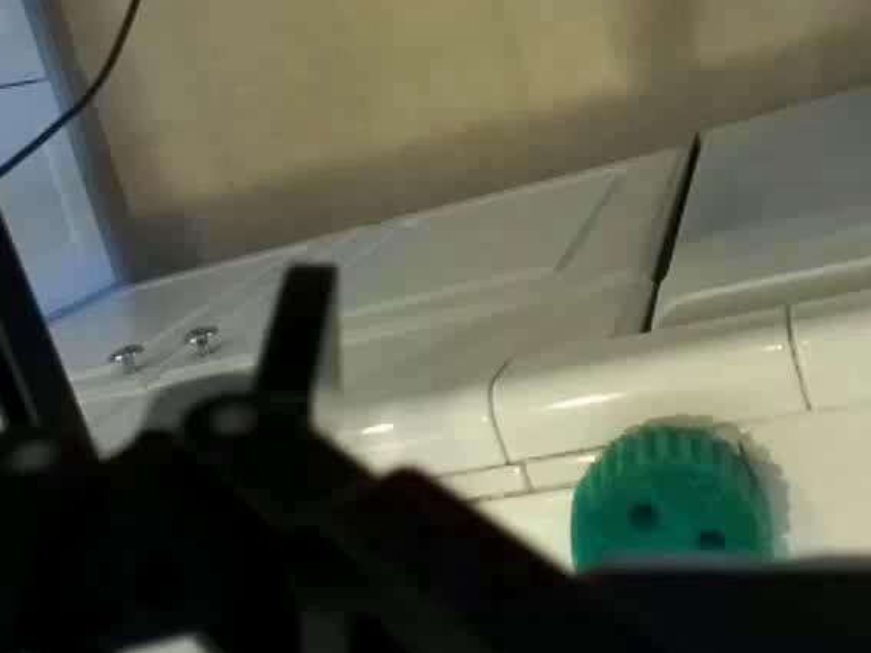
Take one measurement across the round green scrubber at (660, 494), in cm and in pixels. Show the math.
Actual span ≈ 9.1 cm
Edges: (574, 499), (761, 489)
Apparent span = √((761 − 574)² + (499 − 489)²) = 187 px
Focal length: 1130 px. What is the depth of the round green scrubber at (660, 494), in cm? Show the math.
Distance = focal length × actual span / apparent span = 1130 × 9.1 / 187 = 55.0 cm
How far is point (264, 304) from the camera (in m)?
1.145
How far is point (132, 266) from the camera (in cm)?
177.6
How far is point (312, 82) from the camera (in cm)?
165.0
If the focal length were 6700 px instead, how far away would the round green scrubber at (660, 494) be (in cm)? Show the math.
Distance = focal length × actual span / apparent span = 6700 × 9.1 / 187 = 326.0 cm
